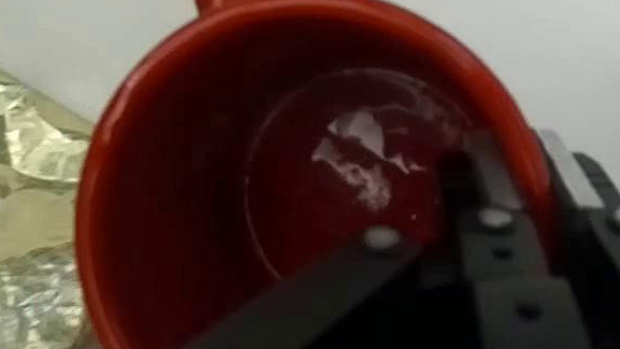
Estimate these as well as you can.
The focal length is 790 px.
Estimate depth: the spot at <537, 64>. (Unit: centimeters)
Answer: Depth: 46.7 cm.
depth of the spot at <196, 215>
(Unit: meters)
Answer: Roughly 0.191 m.
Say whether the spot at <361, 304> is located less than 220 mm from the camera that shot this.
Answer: yes
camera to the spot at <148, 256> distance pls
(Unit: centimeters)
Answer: That's 16.8 cm.
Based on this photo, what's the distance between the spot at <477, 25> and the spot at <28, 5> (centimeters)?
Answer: Close to 32.7 cm.
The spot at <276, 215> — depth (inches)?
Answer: Roughly 8.8 in.
